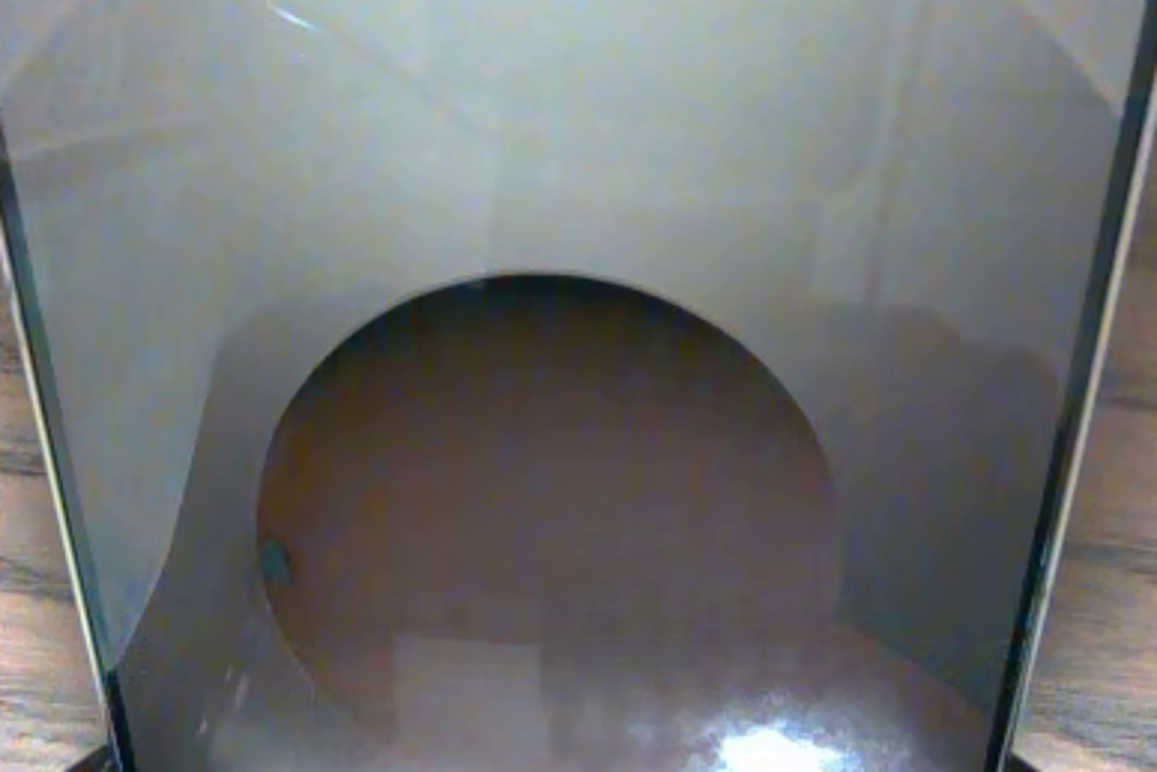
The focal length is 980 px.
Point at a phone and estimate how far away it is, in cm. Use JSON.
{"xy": [566, 234], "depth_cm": 6.9}
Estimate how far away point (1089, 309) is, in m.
0.073
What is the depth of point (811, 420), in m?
0.074
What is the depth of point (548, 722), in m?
0.083
